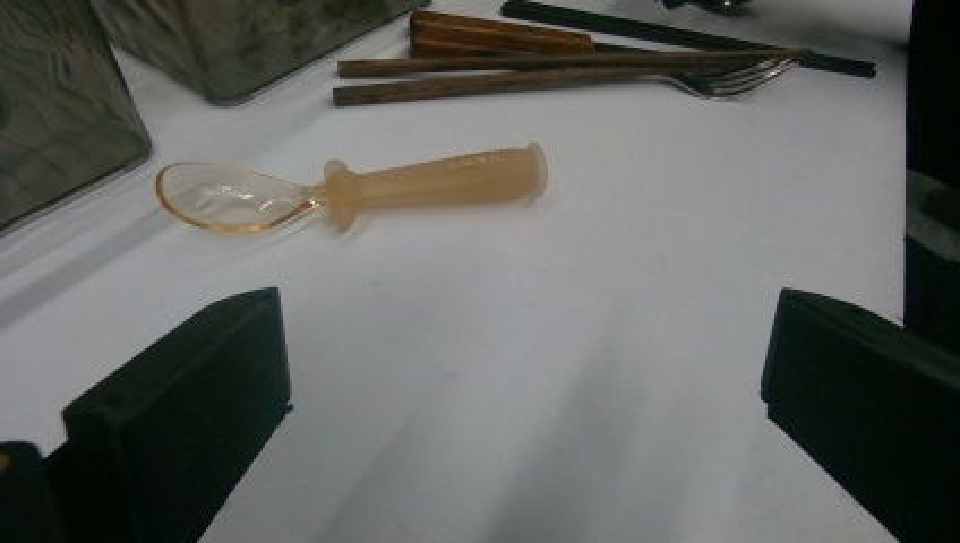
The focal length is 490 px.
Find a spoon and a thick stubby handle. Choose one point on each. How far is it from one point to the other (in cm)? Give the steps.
Spoon: at (225, 197), depth ≈ 17.2 cm
Thick stubby handle: at (494, 175), depth ≈ 18.4 cm
Gap in the image plane ≈ 9.5 cm
Depth gap = 18.4 - 17.2 = 1.2 cm
Straight-line distance = sqrt(gap in the image plane^2 + depth gap^2) = sqrt(9.5^2 + 1.2^2) = 9.6 cm
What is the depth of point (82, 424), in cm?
5.1
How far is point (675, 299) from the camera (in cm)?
17.6
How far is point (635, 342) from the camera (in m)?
0.162
